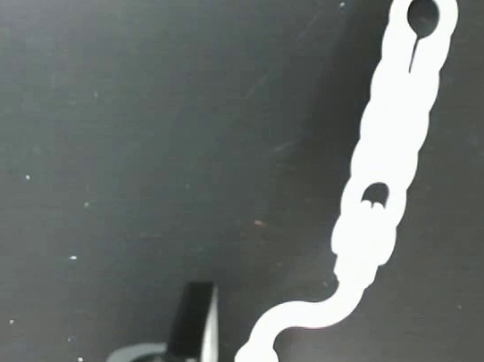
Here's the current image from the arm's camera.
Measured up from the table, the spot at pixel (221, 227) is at 0.0 cm.
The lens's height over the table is 23.8 cm.
